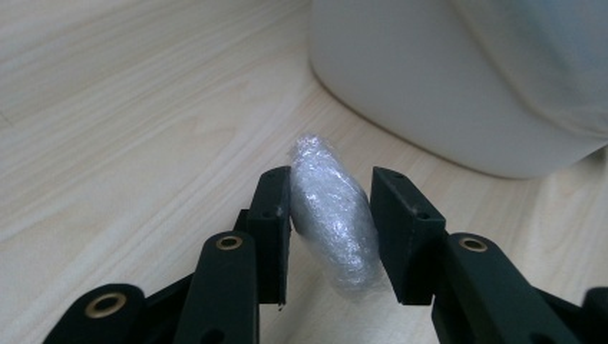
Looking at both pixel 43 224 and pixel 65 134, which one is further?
pixel 65 134

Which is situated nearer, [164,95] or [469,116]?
[469,116]

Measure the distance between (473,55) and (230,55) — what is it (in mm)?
148

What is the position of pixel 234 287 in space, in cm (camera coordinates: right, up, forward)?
(-1.3, -2.1, 5.7)

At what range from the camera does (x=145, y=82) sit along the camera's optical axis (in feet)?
0.613

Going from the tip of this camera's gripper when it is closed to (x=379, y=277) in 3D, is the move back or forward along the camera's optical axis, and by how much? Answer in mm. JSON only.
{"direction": "back", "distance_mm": 27}

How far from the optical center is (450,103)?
0.150 metres

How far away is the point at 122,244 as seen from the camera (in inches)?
5.34

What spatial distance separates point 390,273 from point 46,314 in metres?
0.130

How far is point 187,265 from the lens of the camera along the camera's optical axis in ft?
0.440

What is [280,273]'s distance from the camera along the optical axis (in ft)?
0.249

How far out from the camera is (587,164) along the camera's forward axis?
0.194 metres

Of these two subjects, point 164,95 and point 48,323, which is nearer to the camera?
point 48,323

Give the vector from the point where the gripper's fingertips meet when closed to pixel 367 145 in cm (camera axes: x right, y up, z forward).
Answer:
(2.7, 2.3, 6.8)

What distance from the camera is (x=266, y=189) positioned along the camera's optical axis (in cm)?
8.5

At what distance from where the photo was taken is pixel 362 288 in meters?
0.084

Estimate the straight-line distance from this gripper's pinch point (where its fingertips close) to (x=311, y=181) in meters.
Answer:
0.023

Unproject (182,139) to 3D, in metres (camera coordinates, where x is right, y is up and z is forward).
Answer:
(-0.066, 0.018, 0.168)

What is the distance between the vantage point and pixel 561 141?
0.144 m

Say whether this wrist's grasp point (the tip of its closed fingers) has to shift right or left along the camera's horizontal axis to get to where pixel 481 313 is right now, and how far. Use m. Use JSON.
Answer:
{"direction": "right", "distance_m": 0.021}

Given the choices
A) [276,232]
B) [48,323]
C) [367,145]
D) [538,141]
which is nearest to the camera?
[276,232]

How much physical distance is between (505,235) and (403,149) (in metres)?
0.069

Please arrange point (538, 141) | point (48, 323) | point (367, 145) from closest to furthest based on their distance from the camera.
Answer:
1. point (48, 323)
2. point (538, 141)
3. point (367, 145)

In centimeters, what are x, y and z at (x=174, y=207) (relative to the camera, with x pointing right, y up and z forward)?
(-6.2, -1.7, 14.8)

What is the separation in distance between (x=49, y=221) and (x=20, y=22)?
0.504 feet

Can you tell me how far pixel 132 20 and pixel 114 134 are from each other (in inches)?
3.98

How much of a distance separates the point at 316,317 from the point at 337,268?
5.7 cm
